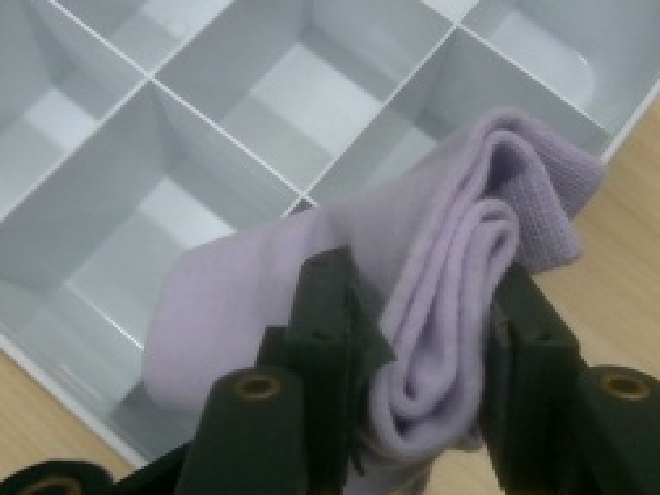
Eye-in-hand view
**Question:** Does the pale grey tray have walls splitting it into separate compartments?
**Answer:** Yes, it does.

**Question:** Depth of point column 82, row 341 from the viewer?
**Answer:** Point column 82, row 341 appears at a camera distance of 18.6 cm.

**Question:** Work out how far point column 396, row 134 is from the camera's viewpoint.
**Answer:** From the lens, point column 396, row 134 is about 22.1 cm away.

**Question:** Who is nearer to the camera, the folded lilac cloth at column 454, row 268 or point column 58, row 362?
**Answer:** The folded lilac cloth at column 454, row 268 and point column 58, row 362 differ in depth, and the closer of them is the folded lilac cloth at column 454, row 268.

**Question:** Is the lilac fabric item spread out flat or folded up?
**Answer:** The lilac fabric is folded up into layers.

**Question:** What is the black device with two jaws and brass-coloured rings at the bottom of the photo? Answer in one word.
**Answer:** Gripper

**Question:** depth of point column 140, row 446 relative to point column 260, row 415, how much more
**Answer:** In this image, point column 140, row 446 is behind point column 260, row 415 by roughly 6.4 cm.

